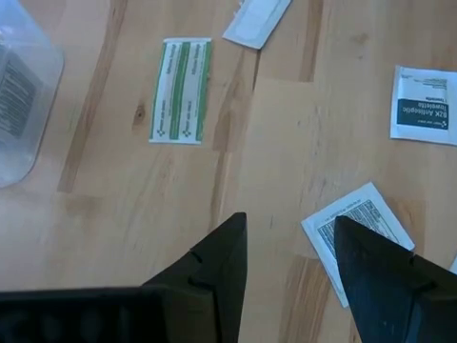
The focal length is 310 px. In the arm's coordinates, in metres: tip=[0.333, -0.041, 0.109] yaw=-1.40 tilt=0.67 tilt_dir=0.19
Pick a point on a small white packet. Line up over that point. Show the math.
Small white packet: at (427, 90)
Where the gripper would land: (284, 251)
Gap right in the picture ~ 0.107 m
Gap up in the picture ~ 0.114 m
Picture right, in the arm's axes = (cos(yaw), sin(yaw)) = (cos(-1.40), sin(-1.40)) = (0.170, -0.985)
Picture up, in the arm's axes = (-sin(yaw), cos(yaw)) = (0.985, 0.170)
Move = gap right * picture right + gap up * picture up = 0.107 * (0.170, -0.985) + 0.114 * (0.985, 0.170) = (0.130, -0.086) m
Goal = tip + move = (0.333, -0.041) + (0.130, -0.086) = (0.463, -0.127) m
Length of the move = sqrt(0.130**2 + (-0.086)**2) = 0.156 m
Lined up before the move (within 0.02 m)? 0.156 >= 0.02, so no
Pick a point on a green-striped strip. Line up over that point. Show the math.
Green-striped strip: at (180, 76)
Where the gripper would land: (284, 251)
Gap right in the picture ~ -0.080 m
Gap up in the picture ~ 0.132 m
Picture right, in the arm's axes = (cos(yaw), sin(yaw)) = (cos(-1.40), sin(-1.40)) = (0.170, -0.985)
Picture up, in the arm's axes = (-sin(yaw), cos(yaw)) = (0.985, 0.170)
Move = gap right * picture right + gap up * picture up = -0.080 * (0.170, -0.985) + 0.132 * (0.985, 0.170) = (0.116, 0.101) m
Goal = tip + move = (0.333, -0.041) + (0.116, 0.101) = (0.449, 0.060) m
Length of the move = sqrt(0.116**2 + 0.101**2) = 0.154 m
Lined up before the move (within 0.02 m)? 0.154 >= 0.02, so no
